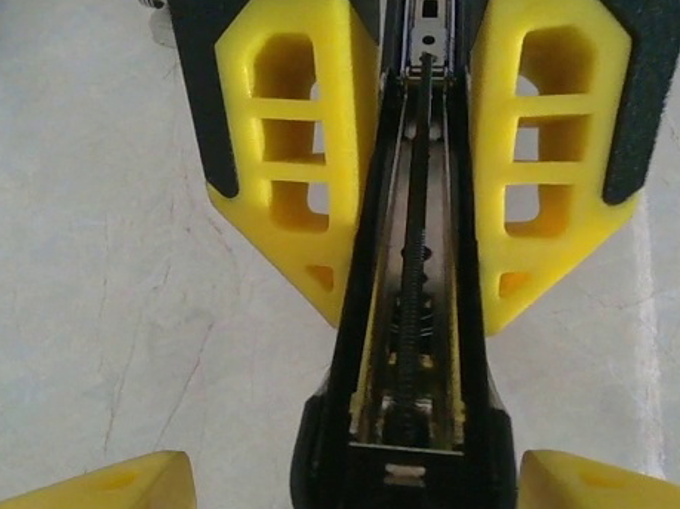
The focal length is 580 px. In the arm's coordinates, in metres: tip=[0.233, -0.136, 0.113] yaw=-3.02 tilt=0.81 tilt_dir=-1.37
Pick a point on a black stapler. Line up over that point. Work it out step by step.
Black stapler: pixel (405, 499)
Going straight down, the gripper lands at: (356, 483)
Offset right in the picture ~ 0.008 m
Offset up in the picture ~ -0.001 m
Picture right, in the arm's axes = (cos(yaw), sin(yaw)) = (cos(-3.02), sin(-3.02)) = (-0.993, -0.121)
Picture up, in the arm's axes = (-sin(yaw), cos(yaw)) = (0.121, -0.993)
Move = offset right * picture right + offset up * picture up = 0.008 * (-0.993, -0.121) + (-0.001) * (0.121, -0.993) = (-0.008, 0.000) m
New position = tip + move = (0.233, -0.136) + (-0.008, 0.000) = (0.225, -0.136) m
Distance to move = sqrt((-0.008)**2 + 0.000**2) = 0.008 m
Already lined up (within 0.02 m)? 0.008 < 0.02, so yes
